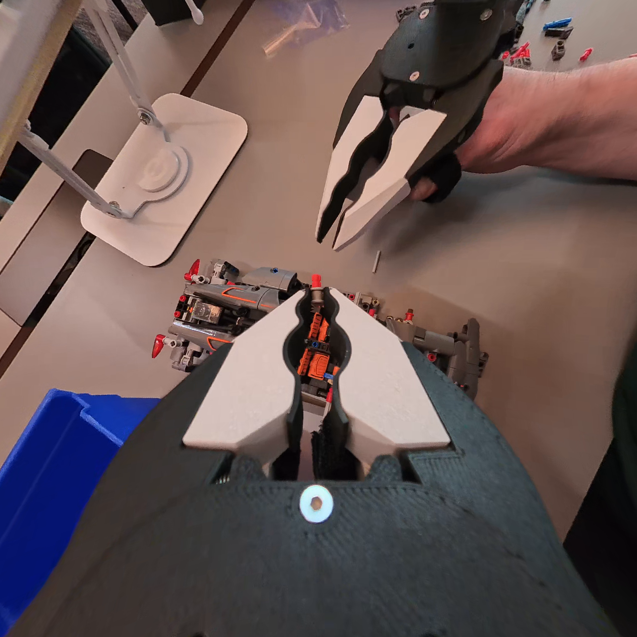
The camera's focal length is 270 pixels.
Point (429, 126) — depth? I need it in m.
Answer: 0.162 metres
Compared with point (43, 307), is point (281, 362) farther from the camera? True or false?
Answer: False
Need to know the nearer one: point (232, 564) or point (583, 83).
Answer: Point (232, 564)
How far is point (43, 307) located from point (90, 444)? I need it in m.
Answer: 0.242 metres
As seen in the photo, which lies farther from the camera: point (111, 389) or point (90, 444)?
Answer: Point (111, 389)
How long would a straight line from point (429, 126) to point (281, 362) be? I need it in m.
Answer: 0.171 metres
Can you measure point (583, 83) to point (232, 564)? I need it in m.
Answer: 0.309 metres
